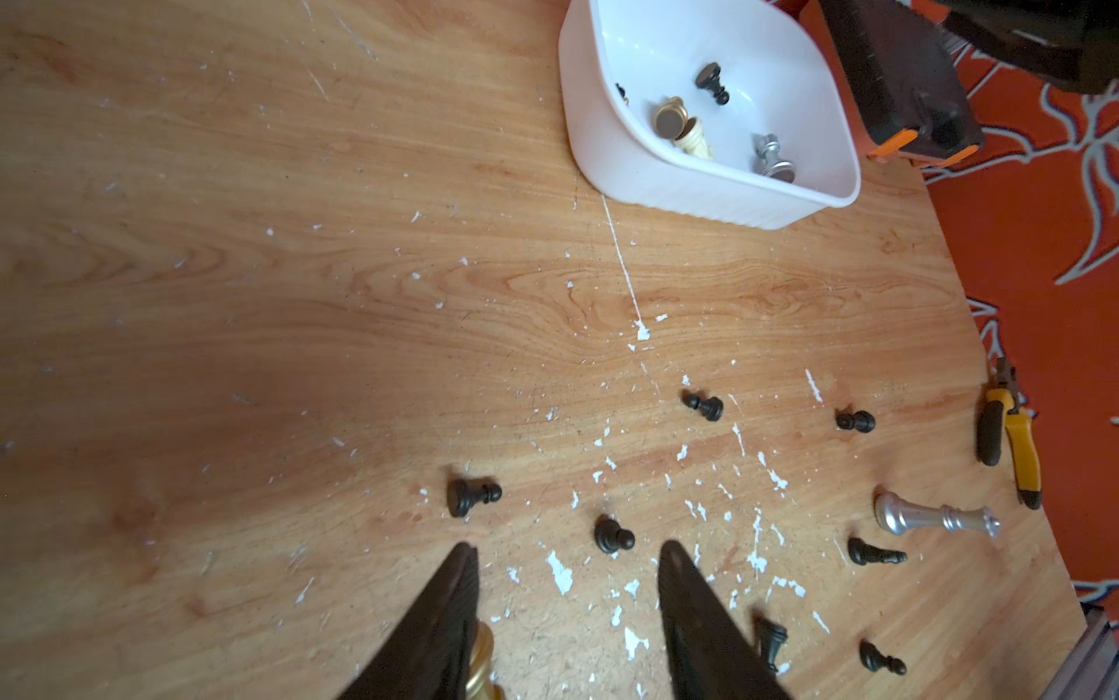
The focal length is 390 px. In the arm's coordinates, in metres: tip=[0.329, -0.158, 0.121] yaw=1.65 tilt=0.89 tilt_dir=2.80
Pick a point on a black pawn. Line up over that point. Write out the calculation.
Black pawn: at (864, 552)
Spot straight below the gripper: (466, 520)
Offset right in the picture ≈ 0.295 m
Offset up in the picture ≈ -0.033 m
Picture right, in the arm's axes = (cos(yaw), sin(yaw)) = (cos(1.65), sin(1.65)) = (-0.079, 0.997)
Picture up, in the arm's axes = (-sin(yaw), cos(yaw)) = (-0.997, -0.079)
Move = offset right × picture right + offset up × picture up = 0.295 × (-0.079, 0.997) + (-0.033) × (-0.997, -0.079) = (0.010, 0.297) m
New position = tip + move = (0.329, -0.158) + (0.010, 0.297) = (0.339, 0.139) m
Distance to move = √(0.010² + 0.297²) = 0.297 m
Lined up before the move (within 0.02 m)? 0.297 ≥ 0.02, so no
